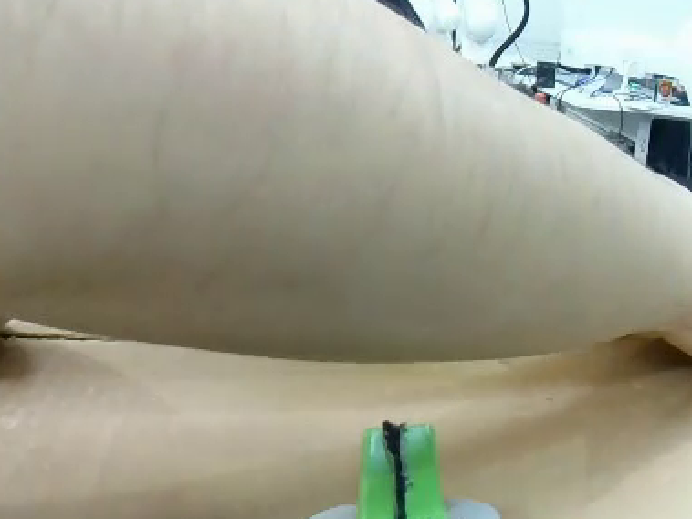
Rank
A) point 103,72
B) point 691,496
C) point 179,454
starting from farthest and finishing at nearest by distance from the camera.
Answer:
point 179,454, point 691,496, point 103,72

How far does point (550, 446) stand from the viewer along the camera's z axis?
6.68 inches

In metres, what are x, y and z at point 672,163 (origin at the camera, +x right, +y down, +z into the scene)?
(1.278, -0.382, 2.358)

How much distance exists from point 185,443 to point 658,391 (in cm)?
14.9

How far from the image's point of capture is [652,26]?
2.10 m

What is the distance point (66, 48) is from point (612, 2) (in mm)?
2490

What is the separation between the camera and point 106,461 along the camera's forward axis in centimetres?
16.4

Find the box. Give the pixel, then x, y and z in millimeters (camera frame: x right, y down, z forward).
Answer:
[101, 472], at (-65, 56, 160)

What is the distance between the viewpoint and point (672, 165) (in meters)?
2.36

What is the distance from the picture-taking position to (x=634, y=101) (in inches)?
85.69

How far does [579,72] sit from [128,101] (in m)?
2.58

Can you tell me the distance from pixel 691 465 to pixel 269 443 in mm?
116

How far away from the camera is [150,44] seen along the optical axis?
10.5 cm

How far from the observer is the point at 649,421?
0.584ft

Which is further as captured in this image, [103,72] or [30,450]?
[30,450]

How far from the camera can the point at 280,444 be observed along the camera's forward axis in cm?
17.4

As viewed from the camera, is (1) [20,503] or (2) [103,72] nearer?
(2) [103,72]

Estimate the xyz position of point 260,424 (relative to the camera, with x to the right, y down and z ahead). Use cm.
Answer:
(-2.4, 4.7, 18.2)
